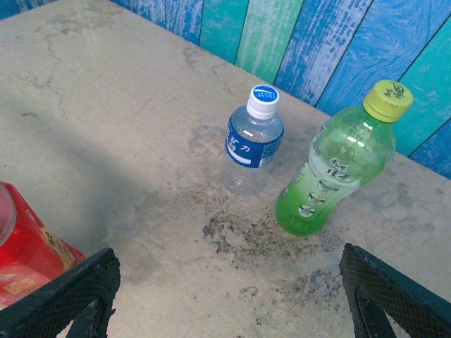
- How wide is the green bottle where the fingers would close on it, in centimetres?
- Just about 6.2 centimeters.
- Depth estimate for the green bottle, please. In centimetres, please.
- Depth: 24.2 centimeters.
